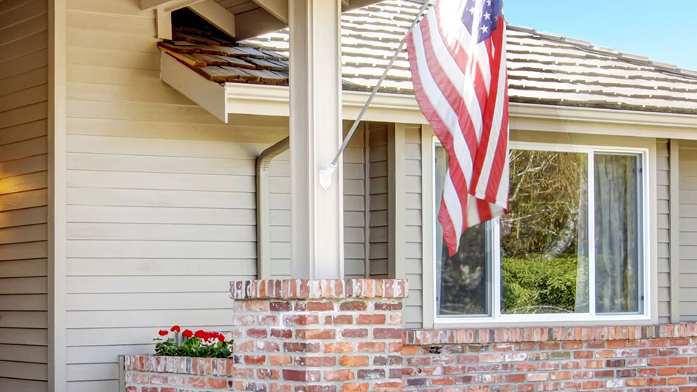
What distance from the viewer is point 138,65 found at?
9.72m

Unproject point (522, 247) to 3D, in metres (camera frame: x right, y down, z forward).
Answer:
(1.42, 0.42, 10.90)

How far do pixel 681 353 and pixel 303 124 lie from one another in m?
4.69

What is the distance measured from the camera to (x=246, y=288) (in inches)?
307

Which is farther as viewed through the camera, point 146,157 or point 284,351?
point 146,157

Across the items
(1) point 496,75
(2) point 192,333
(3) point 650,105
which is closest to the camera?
(1) point 496,75

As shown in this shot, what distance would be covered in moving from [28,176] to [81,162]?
0.46 meters

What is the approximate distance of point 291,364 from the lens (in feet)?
24.8

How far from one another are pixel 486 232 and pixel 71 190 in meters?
3.38

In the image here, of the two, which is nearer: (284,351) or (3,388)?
(284,351)

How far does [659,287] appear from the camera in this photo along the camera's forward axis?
454 inches

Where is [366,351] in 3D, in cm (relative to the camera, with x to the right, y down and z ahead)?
(10, 89, 768)

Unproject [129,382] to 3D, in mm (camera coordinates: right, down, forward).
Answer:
(-1515, 1289, 9290)

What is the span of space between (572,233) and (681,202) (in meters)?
1.43

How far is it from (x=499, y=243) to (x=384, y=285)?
3.17 m

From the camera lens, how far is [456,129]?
701 centimetres

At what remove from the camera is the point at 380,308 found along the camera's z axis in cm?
776

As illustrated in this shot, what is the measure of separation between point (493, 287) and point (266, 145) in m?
2.16

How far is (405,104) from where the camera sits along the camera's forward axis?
1026cm

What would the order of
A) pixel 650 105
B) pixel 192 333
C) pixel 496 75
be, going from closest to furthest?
pixel 496 75
pixel 192 333
pixel 650 105

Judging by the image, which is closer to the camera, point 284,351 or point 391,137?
point 284,351

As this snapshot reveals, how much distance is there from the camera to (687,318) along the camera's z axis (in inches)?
469

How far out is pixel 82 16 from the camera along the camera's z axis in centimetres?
951
